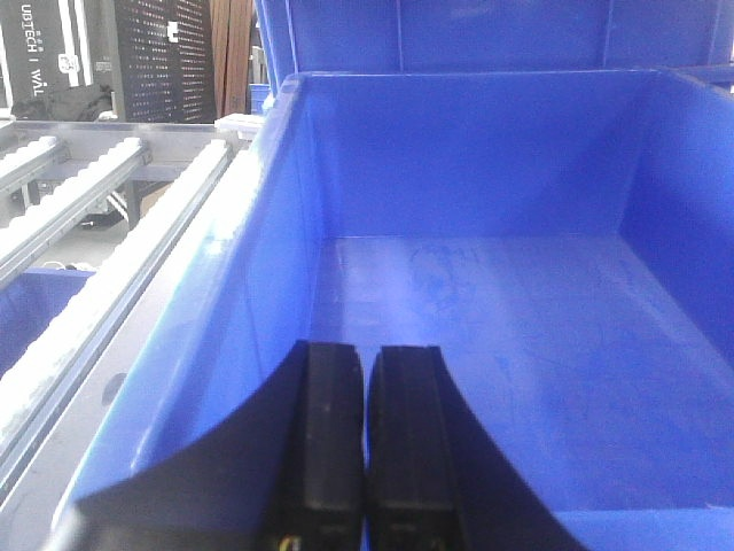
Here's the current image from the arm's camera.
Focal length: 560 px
- How far away does the spot at pixel <692, 186> sit from the point where this was shot? Use cm.
= 45.7
- How far away does the spot at pixel <60, 157> sit from the point where this was shot? Use cm.
= 101.9
- How far away does the spot at pixel <639, 366> sit from the point where this was shot? Use cm.
= 41.1
